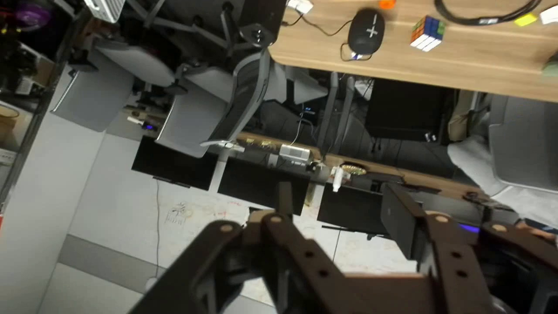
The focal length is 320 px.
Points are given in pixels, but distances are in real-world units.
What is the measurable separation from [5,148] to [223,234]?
3113 millimetres

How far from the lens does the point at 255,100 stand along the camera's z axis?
5.922ft

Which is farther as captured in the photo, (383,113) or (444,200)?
(444,200)

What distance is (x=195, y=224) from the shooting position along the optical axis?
3.338 m

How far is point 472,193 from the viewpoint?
102.83 inches

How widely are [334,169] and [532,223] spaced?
5.123 feet

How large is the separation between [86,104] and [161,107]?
0.835 m

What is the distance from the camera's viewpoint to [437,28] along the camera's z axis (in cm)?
83.6

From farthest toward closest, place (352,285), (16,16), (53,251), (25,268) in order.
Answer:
(53,251) > (25,268) > (16,16) > (352,285)

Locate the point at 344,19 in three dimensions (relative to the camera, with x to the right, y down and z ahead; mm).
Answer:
(189, -413, 945)

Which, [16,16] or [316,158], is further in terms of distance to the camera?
[316,158]

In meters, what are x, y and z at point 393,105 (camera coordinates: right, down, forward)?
(0.811, -0.384, 2.294)

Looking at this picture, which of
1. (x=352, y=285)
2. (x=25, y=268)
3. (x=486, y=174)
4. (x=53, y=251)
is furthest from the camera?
(x=53, y=251)

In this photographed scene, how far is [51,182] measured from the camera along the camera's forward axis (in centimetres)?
317.3

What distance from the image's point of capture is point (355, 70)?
1208 mm

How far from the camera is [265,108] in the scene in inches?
131.33

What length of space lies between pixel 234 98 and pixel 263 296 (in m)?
1.981

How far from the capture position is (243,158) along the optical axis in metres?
3.248

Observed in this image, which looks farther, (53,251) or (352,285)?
(53,251)

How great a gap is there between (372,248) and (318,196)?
0.683m

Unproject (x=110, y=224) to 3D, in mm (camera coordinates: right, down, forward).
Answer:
(-1843, 714, 3463)

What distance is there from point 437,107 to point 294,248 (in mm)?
2334

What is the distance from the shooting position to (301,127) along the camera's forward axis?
9.811 feet
